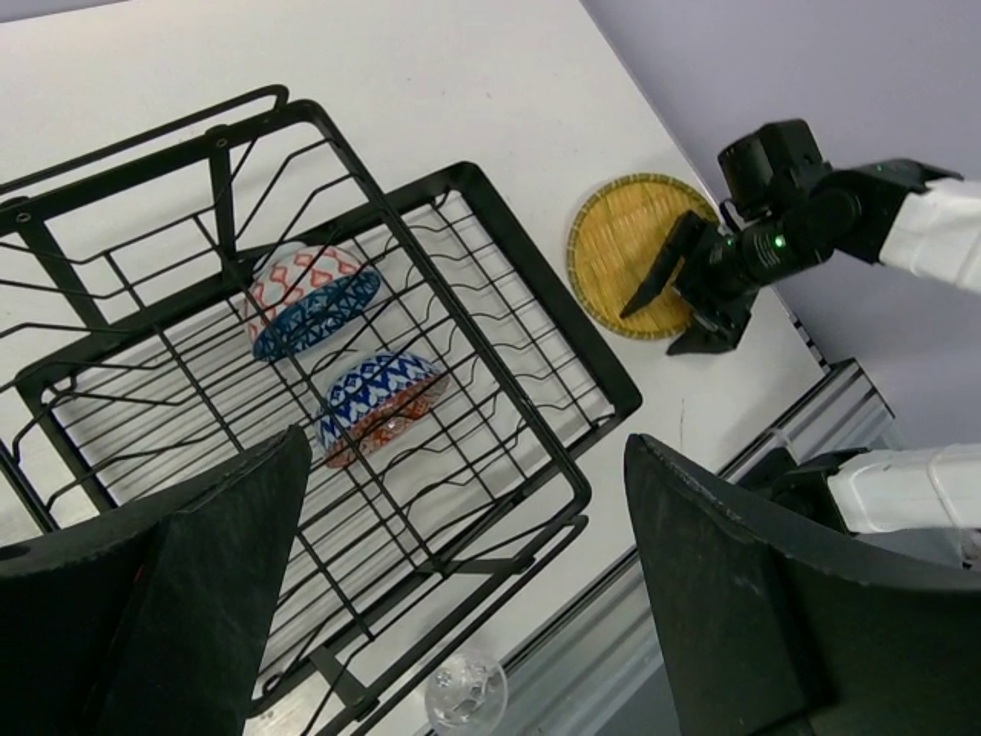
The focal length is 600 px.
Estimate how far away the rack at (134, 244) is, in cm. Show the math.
Actual size ≈ 40.0 cm
Edges: (143, 496), (487, 179)
Size in the image = √((487 − 143)² + (496 − 179)²) = 468 px
Depth = focal length × actual size / size in the image = 600 × 40.0 / 468 = 51.3 cm
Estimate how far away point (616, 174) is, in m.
0.72
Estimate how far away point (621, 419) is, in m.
0.56
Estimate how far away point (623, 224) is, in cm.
67.2
